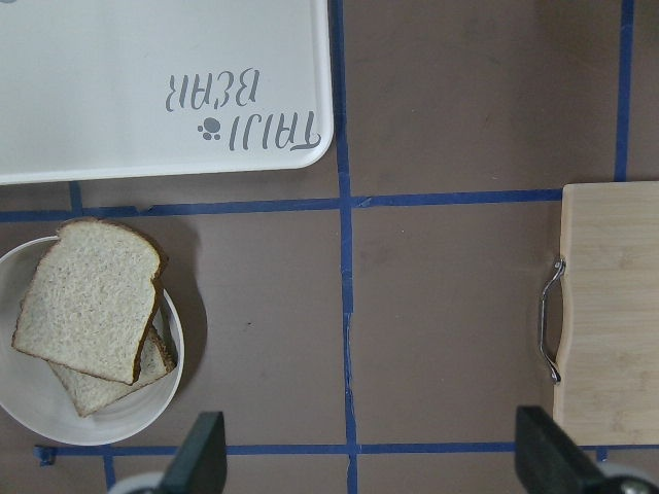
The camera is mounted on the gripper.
Query: Depth estimate for the bread near [91, 297], please. Use mm.
Result: ~402 mm
Query: From the camera, how far is the point at [118, 376], in mm?
Result: ~415 mm
Query: Which object lies further away from the lens, the point at [140, 265] or the point at [246, 414]?
Result: the point at [246, 414]
Query: Looking at this photo, what's the depth of the point at [610, 337], in mm?
Result: ~419 mm
Query: What's the distance from my viewpoint to the point at [394, 422], in mm?
Result: ~458 mm
